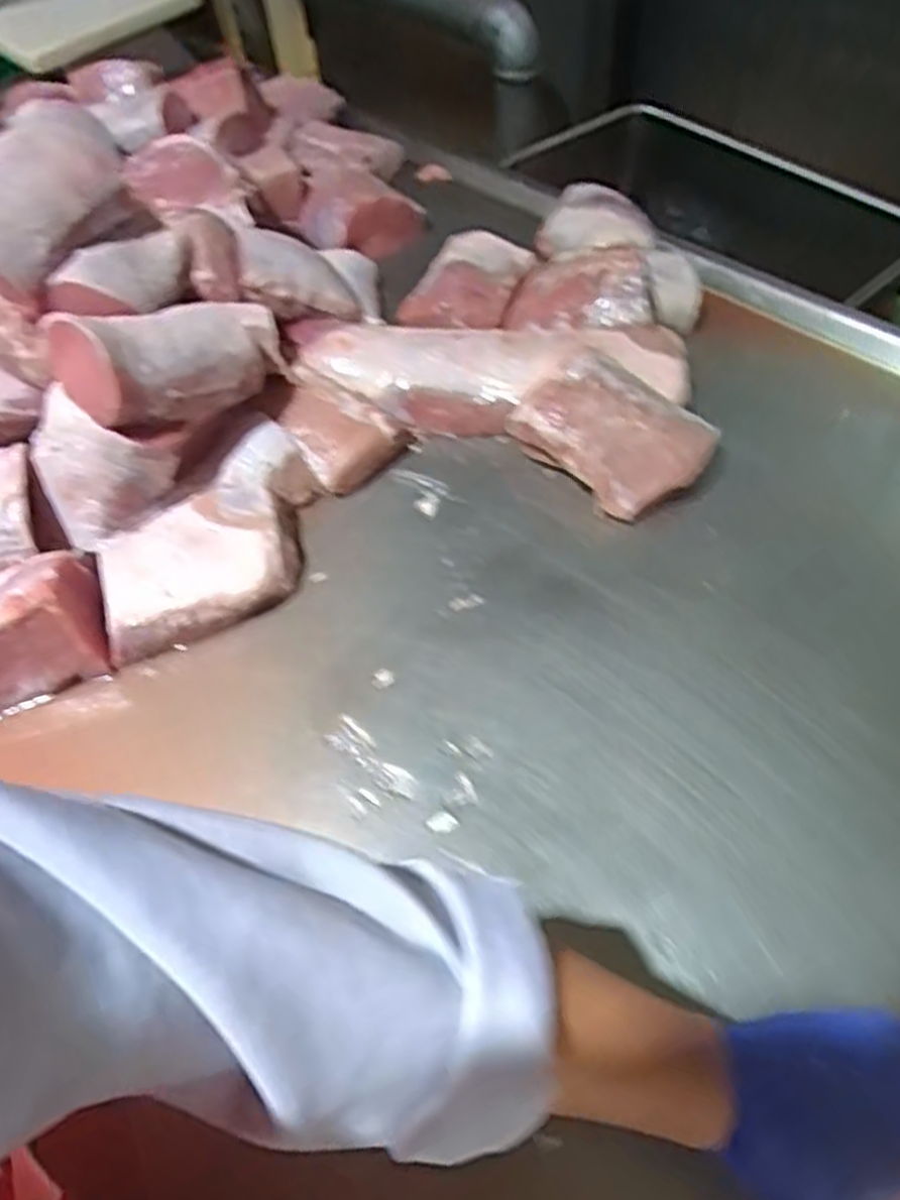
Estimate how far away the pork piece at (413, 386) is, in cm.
89.5
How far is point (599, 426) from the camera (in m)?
0.75
